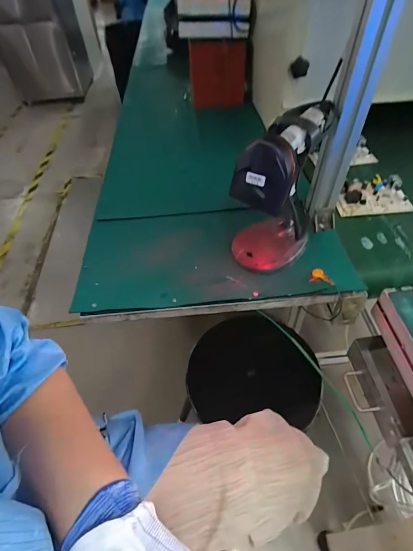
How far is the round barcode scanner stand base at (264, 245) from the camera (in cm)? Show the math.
Edges: (231, 245), (305, 245)
Real size ≈ 12.8 cm
Size in the image = 305 - 231 = 74 px
Focal length ≈ 320 px
Depth = focal length × real size / size in the image = 320 × 12.8 / 74 = 55.4 cm
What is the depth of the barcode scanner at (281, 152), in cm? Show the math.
Edges: (330, 100), (267, 214)
Real size ≈ 17.5 cm
Size in the image = √((330 - 267)² + (214 - 100)²) = 130 px
Depth = focal length × real size / size in the image = 320 × 17.5 / 130 = 43.1 cm
